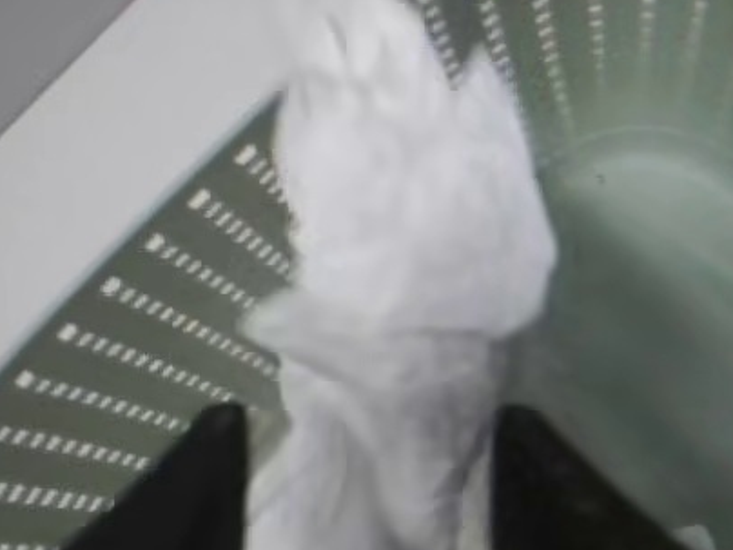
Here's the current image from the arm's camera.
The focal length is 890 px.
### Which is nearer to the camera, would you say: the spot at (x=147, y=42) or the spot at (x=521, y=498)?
the spot at (x=521, y=498)

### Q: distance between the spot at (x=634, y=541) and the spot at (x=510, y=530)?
about 0.026 m

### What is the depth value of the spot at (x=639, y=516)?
about 0.091 m

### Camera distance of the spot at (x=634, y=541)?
about 0.085 m

